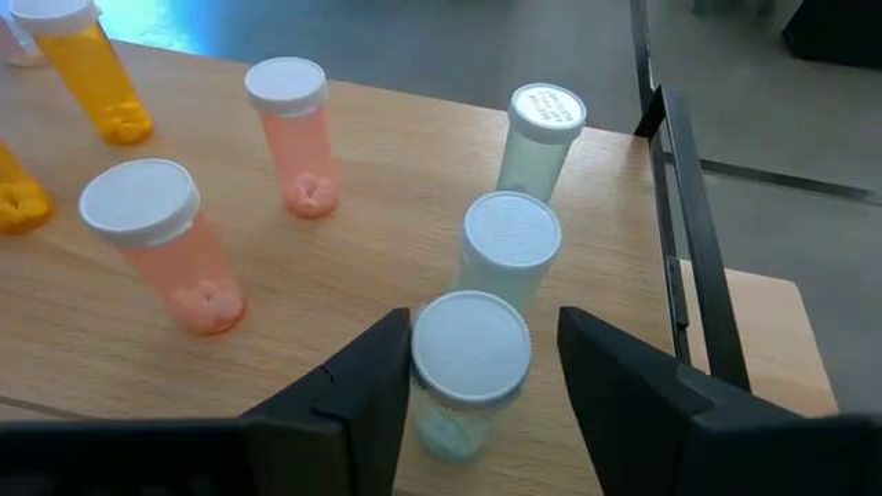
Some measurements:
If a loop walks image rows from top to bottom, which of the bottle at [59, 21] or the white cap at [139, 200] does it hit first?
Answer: The bottle
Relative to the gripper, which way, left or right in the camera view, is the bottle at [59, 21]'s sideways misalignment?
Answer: Left
